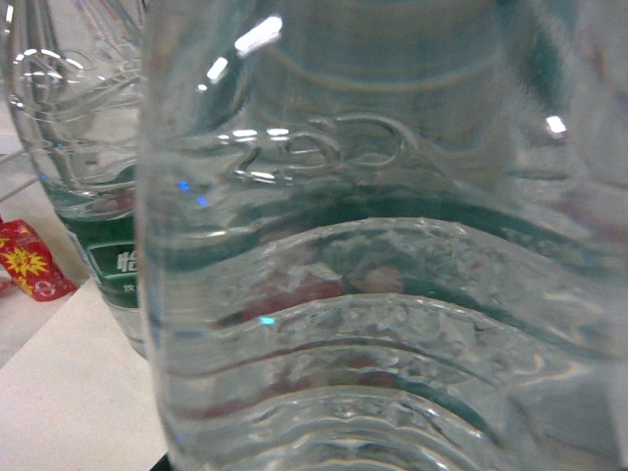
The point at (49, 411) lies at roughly 232 mm from the camera.
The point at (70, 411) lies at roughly 231 mm from the camera.
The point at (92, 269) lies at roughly 169 mm from the camera.
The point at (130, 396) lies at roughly 235 mm from the camera.
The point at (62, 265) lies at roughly 618 mm from the camera.
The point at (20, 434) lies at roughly 222 mm from the camera.
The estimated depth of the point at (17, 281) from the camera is 612 mm.
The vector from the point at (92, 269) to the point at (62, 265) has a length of 546 mm.
